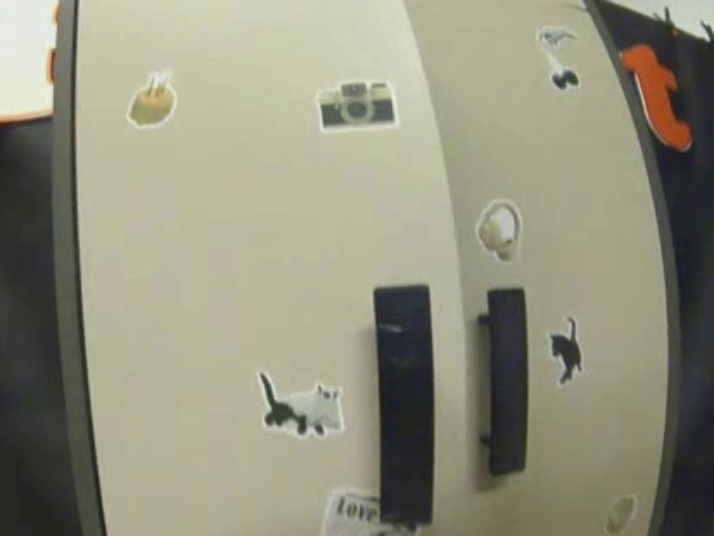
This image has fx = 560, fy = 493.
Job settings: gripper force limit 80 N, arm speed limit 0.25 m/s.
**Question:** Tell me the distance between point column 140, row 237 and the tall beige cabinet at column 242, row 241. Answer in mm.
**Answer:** About 66 millimetres.

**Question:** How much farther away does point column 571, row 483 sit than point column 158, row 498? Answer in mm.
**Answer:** 67 millimetres, approximately.

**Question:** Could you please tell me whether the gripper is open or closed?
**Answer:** No gripper is clearly visible.

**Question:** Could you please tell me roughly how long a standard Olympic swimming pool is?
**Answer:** 50 metres

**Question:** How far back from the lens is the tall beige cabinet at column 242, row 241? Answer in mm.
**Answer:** It's roughly 317 millimetres from the lens.

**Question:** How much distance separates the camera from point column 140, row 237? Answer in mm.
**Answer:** About 322 millimetres from the camera.

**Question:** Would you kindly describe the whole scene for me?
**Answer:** A beige two-door unit, which looks like a fridge or cabinet, fills most of the view, with a dark vertical handle on each door. Several cut-out pictures are stuck on it, including cats, a camera and a piece with the word "Love". Behind it are dark surfaces and an orange letter-like shape on the right.

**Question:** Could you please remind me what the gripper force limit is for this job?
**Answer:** The gripper force limit is 80 N.

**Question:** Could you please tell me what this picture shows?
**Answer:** It shows a pale beige two-door cabinet or fridge with dark handles, decorated with stickers or magnets of cats, a camera and other small items.

